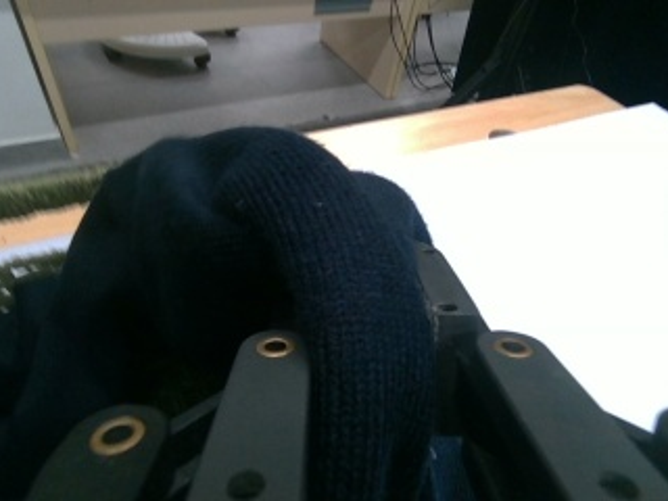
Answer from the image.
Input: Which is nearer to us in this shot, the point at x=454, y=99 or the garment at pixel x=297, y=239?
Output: garment at pixel x=297, y=239
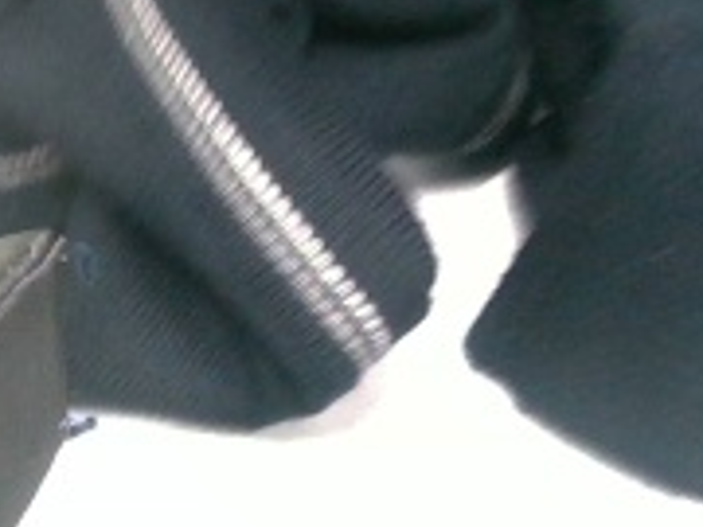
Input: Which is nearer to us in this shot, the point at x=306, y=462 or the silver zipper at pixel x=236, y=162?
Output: silver zipper at pixel x=236, y=162
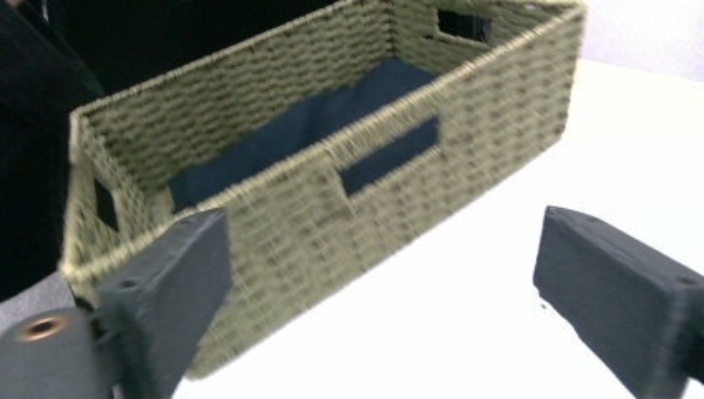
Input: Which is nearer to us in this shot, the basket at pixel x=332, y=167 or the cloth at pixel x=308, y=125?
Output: basket
